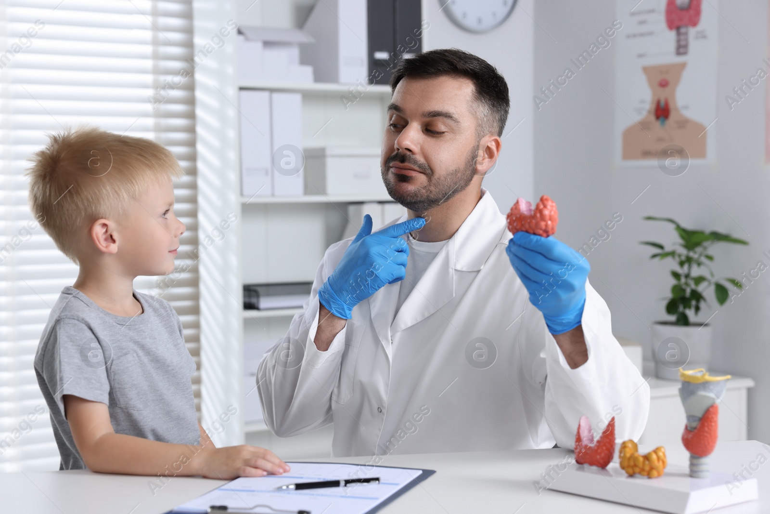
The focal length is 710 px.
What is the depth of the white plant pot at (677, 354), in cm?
231.4
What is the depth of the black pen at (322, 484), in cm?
90.7
